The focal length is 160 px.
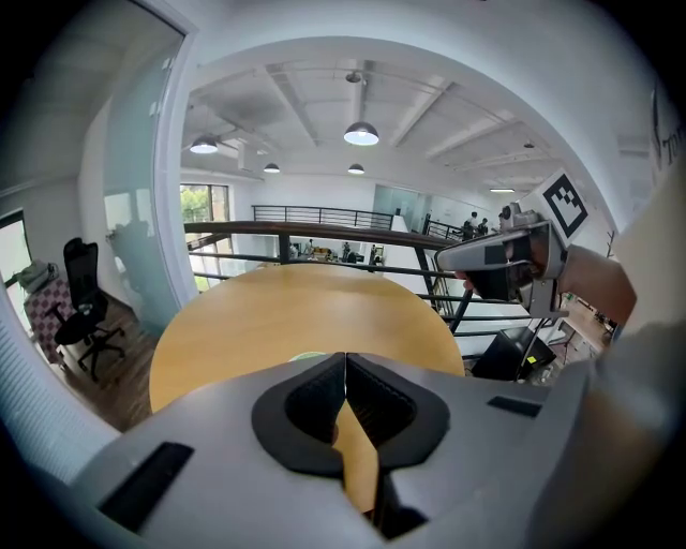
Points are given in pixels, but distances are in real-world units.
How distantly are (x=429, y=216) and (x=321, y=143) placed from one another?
538.9 centimetres

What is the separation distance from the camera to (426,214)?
6.454 m

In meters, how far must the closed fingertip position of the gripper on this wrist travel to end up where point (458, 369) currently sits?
0.436

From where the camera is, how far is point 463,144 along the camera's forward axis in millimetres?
3439

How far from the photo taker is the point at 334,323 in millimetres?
506

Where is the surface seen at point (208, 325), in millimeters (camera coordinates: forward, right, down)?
(421, -430, 174)

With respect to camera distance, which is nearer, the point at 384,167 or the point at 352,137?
the point at 352,137

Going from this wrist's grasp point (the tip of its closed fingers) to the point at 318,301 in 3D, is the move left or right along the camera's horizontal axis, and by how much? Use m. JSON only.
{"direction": "left", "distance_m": 0.096}

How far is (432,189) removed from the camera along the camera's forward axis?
5976 mm

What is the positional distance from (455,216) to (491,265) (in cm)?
842.5

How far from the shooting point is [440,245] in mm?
894

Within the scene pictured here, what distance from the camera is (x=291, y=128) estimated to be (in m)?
3.992

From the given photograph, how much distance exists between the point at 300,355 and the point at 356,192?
274.31 inches

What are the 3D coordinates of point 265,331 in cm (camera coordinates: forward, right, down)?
(43.9, -22.8, 18.0)

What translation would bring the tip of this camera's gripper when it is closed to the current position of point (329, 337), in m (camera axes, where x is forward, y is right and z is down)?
(0.339, -0.043, 0.138)

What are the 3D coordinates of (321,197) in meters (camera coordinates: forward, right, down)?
(6.502, -0.877, -3.163)

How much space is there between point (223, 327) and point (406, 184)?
7463mm

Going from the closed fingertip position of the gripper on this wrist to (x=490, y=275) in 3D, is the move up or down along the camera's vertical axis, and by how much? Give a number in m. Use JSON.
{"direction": "up", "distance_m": 0.049}

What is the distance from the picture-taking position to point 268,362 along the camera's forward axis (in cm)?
34.7

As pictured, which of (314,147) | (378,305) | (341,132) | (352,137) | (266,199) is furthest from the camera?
(266,199)

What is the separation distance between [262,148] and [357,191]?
3942 mm

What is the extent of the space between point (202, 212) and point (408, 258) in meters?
6.895

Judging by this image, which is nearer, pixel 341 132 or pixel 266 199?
pixel 341 132

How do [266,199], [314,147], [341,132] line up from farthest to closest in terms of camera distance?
[266,199] → [314,147] → [341,132]

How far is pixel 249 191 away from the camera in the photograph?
6.236 meters

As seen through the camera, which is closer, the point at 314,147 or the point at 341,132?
the point at 341,132

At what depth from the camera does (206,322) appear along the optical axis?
1.417 feet
